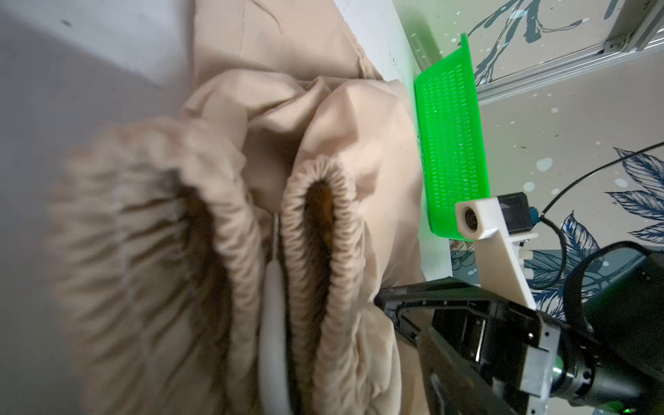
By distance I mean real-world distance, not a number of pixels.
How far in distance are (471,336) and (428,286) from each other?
42mm

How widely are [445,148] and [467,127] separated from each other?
1.76 inches

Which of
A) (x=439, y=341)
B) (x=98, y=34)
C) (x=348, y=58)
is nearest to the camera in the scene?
(x=98, y=34)

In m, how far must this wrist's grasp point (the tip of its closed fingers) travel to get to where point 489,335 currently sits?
0.127

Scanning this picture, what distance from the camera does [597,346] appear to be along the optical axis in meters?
0.172

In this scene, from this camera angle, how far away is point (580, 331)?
0.179 meters

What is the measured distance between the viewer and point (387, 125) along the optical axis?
0.140 meters

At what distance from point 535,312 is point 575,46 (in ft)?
2.418

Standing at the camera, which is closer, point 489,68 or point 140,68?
point 140,68

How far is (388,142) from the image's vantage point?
14.5 cm

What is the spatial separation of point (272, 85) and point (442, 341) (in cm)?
11.9

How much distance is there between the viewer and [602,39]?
54.0cm

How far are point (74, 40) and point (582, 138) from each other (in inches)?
33.48

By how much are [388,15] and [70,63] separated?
16.21 inches

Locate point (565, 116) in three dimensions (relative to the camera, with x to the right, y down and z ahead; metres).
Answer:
(0.591, -0.201, 0.585)

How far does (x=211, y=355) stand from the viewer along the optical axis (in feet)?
0.238

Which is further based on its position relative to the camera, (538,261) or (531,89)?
(531,89)

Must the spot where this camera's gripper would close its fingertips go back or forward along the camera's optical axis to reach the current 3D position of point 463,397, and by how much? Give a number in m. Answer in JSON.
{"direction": "back", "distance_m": 0.020}

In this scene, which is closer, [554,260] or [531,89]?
[554,260]

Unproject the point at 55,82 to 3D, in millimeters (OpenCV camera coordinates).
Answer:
(-71, -29, 60)

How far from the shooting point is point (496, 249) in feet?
0.603

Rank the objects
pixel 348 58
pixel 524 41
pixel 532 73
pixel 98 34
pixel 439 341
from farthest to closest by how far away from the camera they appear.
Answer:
pixel 532 73
pixel 524 41
pixel 348 58
pixel 439 341
pixel 98 34

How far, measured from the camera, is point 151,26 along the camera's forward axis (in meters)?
0.080

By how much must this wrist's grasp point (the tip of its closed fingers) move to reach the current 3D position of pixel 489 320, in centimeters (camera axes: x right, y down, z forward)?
(10.7, 2.3, 6.2)

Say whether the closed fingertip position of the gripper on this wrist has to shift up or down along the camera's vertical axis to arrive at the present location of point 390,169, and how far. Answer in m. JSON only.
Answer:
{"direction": "up", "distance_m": 0.071}

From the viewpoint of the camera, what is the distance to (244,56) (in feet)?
0.343

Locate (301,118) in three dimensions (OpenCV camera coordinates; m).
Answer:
(-0.014, -0.037, 0.109)
